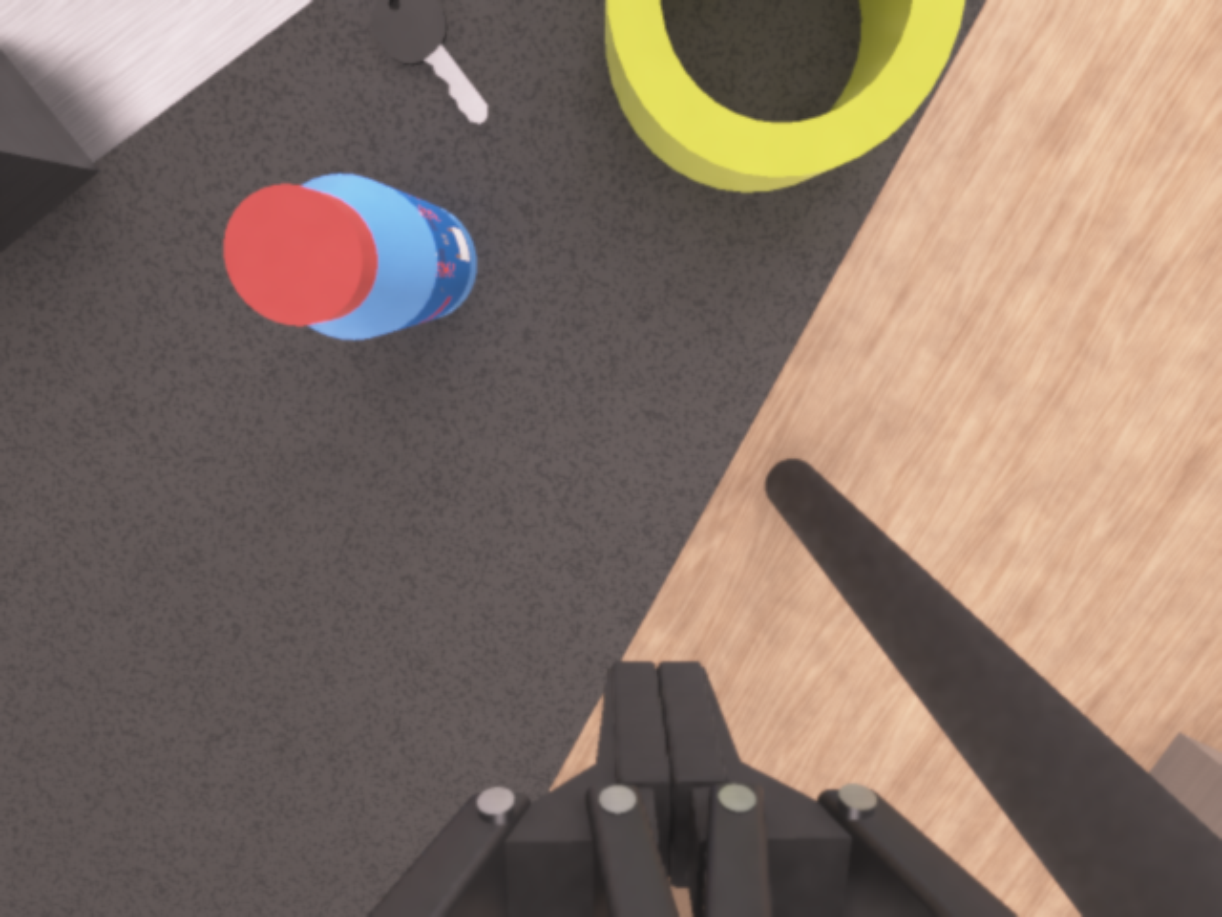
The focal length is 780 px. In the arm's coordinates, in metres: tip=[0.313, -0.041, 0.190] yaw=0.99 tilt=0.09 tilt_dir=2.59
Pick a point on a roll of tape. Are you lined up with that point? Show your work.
Roll of tape: at (770, 151)
Where the gripper would land: (621, 455)
Offset right in the image ≈ 0.044 m
Offset up in the image ≈ 0.108 m
Image right, in the arm's axes = (cos(yaw), sin(yaw)) = (cos(0.99), sin(0.99)) = (0.549, 0.836)
Image up, in the arm's axes = (-sin(yaw), cos(yaw)) = (-0.836, 0.549)
Move = offset right · image right + offset up · image up = 0.044 · (0.549, 0.836) + 0.108 · (-0.836, 0.549) = (-0.066, 0.096) m
New position = tip + move = (0.313, -0.041) + (-0.066, 0.096) = (0.247, 0.055) m
Distance to move = √((-0.066)² + 0.096²) = 0.116 m
Lined up (within 0.02 m)? 0.116 ≥ 0.02, so no
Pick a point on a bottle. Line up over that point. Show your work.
Bottle: at (348, 256)
Where the gripper would land: (621, 455)
Offset right in the image ≈ -0.065 m
Offset up in the image ≈ 0.075 m
Image right, in the arm's axes = (cos(yaw), sin(yaw)) = (cos(0.99), sin(0.99)) = (0.549, 0.836)
Image up, in the arm's axes = (-sin(yaw), cos(yaw)) = (-0.836, 0.549)
Move = offset right · image right + offset up · image up = -0.065 · (0.549, 0.836) + 0.075 · (-0.836, 0.549) = (-0.098, -0.013) m
New position = tip + move = (0.313, -0.041) + (-0.098, -0.013) = (0.215, -0.054) m
Distance to move = √((-0.098)² + (-0.013)²) = 0.099 m
Lined up before the move (within 0.02 m)? 0.099 ≥ 0.02, so no
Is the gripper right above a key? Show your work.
Key: at (424, 42)
Where the gripper would land: (621, 455)
Offset right in the image ≈ -0.069 m
Offset up in the image ≈ 0.149 m
Image right, in the arm's axes = (cos(yaw), sin(yaw)) = (cos(0.99), sin(0.99)) = (0.549, 0.836)
Image up, in the arm's axes = (-sin(yaw), cos(yaw)) = (-0.836, 0.549)
Move = offset right · image right + offset up · image up = -0.069 · (0.549, 0.836) + 0.149 · (-0.836, 0.549) = (-0.162, 0.024) m
New position = tip + move = (0.313, -0.041) + (-0.162, 0.024) = (0.151, -0.017) m
Distance to move = √((-0.162)² + 0.024²) = 0.164 m
Lined up (within 0.02 m)? 0.164 ≥ 0.02, so no
